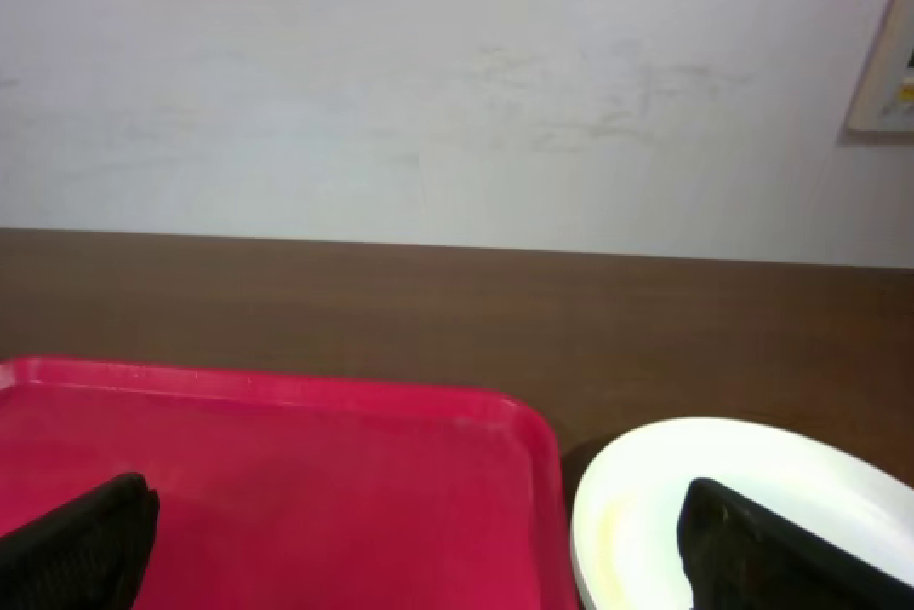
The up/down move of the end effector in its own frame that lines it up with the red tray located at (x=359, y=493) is 0.158 m down.
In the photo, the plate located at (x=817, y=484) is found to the right of the gripper.
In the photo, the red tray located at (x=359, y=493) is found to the left of the gripper.
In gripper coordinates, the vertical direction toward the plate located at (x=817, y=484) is down.
